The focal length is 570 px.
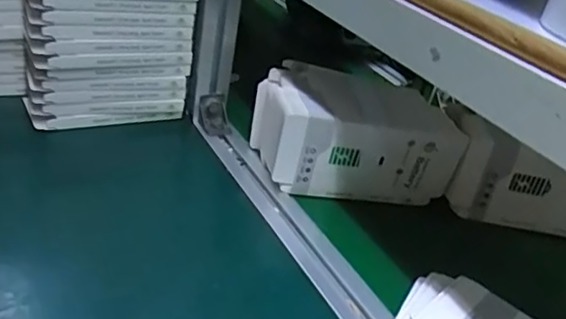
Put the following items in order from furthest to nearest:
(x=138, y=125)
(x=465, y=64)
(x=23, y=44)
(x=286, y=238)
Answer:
(x=138, y=125) > (x=23, y=44) > (x=286, y=238) > (x=465, y=64)

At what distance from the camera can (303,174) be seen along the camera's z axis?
53.3 cm

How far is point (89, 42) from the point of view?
21.10 inches

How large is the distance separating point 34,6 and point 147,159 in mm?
181

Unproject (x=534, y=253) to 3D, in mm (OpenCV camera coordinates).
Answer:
(255, 96, 574)

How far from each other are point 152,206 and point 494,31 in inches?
14.51

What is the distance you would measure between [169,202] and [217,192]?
0.165 ft

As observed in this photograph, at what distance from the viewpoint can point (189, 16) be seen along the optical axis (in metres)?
0.588

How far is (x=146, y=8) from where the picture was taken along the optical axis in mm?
553

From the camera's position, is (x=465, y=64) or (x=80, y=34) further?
(x=80, y=34)

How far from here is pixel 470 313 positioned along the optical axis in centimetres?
41.5

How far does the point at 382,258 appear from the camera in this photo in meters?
0.598

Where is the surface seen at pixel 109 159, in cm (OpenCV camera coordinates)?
(-18.2, 0.0, 59.7)

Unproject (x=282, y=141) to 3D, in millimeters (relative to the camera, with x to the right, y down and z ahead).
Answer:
(0, -16, 515)

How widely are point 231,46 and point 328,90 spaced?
13.0 centimetres

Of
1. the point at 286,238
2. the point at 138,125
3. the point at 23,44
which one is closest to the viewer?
the point at 286,238

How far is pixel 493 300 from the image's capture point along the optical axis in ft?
1.403

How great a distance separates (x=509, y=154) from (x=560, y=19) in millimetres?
231

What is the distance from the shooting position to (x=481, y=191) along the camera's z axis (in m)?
0.553

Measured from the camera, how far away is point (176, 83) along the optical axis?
0.599 meters

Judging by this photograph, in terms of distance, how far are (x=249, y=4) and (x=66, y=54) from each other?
0.536 meters

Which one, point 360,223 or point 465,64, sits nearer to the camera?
point 465,64
